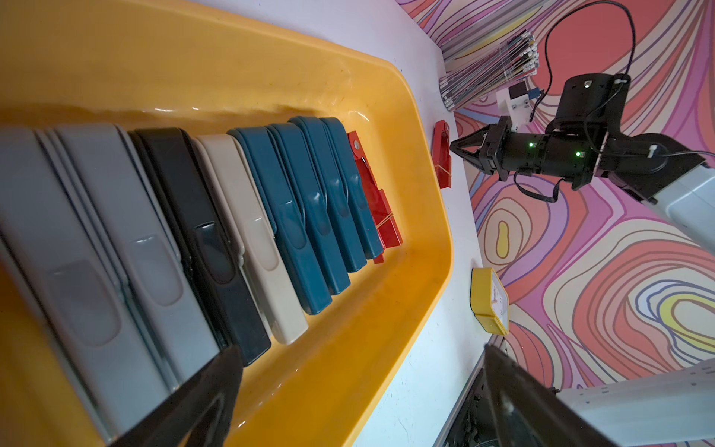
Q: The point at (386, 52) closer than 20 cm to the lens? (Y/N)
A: N
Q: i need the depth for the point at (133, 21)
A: 11.3 cm
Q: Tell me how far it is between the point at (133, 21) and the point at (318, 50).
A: 11.3 cm
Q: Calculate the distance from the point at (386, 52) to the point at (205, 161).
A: 39.1 cm
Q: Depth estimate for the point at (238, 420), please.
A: 17.4 cm
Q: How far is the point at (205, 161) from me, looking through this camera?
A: 15.5 cm
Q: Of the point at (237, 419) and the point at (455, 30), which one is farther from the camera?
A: The point at (455, 30)
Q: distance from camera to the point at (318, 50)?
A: 19.2 cm
